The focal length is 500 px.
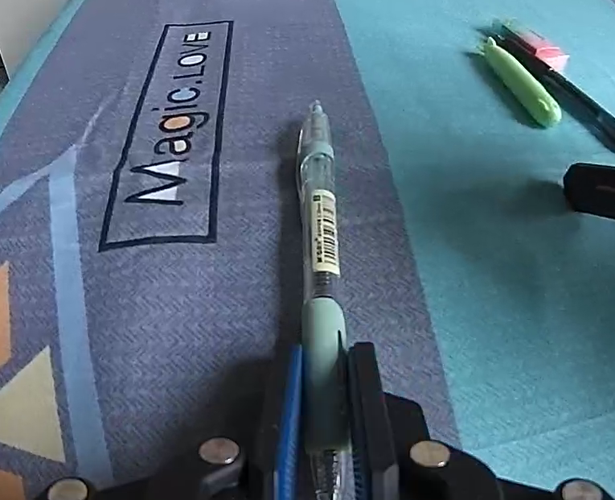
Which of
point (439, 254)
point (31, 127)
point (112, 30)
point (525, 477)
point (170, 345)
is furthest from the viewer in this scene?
point (112, 30)

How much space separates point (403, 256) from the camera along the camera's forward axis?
15.3cm

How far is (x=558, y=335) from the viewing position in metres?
0.14

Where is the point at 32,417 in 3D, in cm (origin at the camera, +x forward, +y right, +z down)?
(11.5, -7.6, 4.6)

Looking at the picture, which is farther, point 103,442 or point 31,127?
point 31,127

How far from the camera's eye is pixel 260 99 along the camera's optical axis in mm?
204

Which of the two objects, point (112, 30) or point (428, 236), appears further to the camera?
point (112, 30)

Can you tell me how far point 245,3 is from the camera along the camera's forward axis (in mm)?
273

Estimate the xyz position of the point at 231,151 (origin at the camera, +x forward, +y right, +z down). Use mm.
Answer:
(181, -29, -36)

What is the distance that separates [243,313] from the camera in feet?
0.46

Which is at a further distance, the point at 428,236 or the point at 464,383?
the point at 428,236

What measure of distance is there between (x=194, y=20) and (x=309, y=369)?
0.724 ft

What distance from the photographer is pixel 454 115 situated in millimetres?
202

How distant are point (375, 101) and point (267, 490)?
0.569ft

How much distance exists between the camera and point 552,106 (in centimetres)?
19.5

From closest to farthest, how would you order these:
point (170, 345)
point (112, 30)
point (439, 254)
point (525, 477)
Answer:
1. point (525, 477)
2. point (170, 345)
3. point (439, 254)
4. point (112, 30)

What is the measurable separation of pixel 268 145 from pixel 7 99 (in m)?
0.14

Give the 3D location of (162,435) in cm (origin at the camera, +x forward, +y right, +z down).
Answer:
(11.6, -3.7, 4.7)

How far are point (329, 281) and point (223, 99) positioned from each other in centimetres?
10.8

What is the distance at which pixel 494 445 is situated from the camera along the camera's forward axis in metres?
0.12

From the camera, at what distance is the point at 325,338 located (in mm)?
123

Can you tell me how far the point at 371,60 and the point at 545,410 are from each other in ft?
0.59

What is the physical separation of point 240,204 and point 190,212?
17mm
